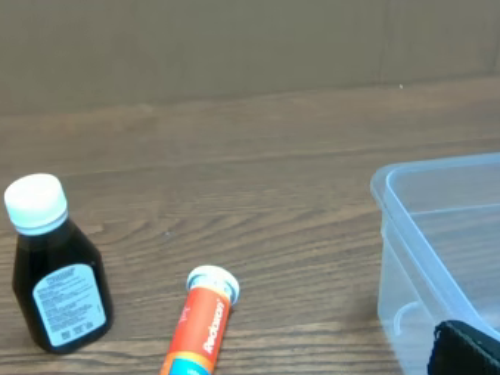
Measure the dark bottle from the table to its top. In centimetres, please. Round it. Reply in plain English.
The dark bottle stands 11 cm high.
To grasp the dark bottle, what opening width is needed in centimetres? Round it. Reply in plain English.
The physical width of the dark bottle comes out to 5 cm.
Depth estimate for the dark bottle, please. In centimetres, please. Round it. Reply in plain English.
In camera coordinates, the dark bottle has a depth of 27 cm.
